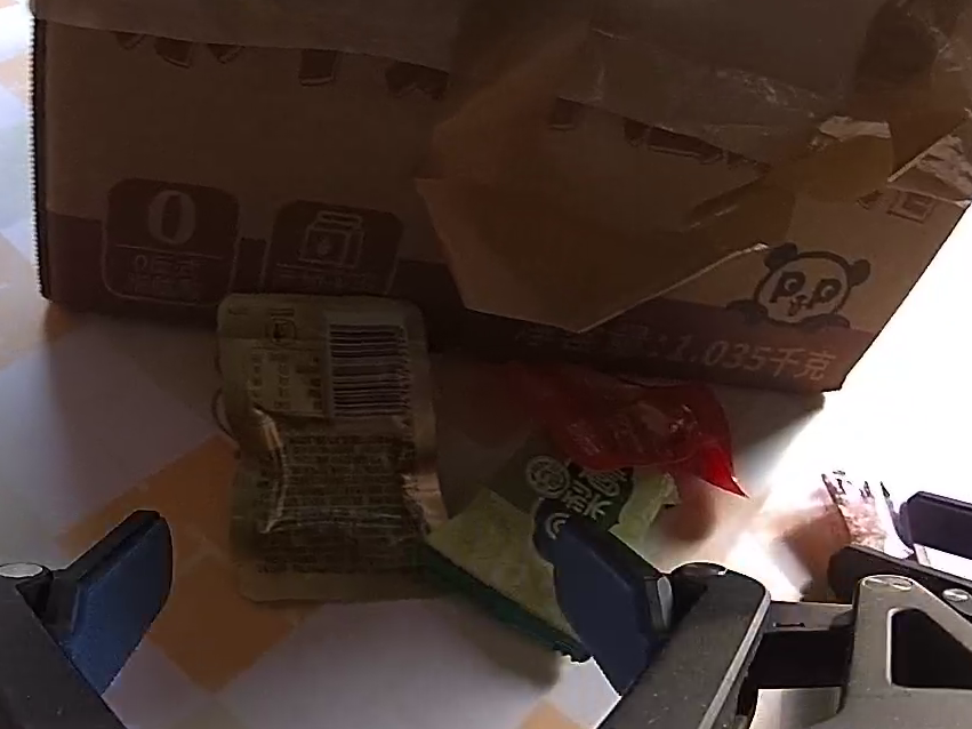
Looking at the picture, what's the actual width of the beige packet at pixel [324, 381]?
5.2 centimetres.

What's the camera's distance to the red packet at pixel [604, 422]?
22.9 centimetres.

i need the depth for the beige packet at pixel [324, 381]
23.0 centimetres.

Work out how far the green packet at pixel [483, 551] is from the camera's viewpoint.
20.3 centimetres.

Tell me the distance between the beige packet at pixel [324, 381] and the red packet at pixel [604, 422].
7.8 centimetres.

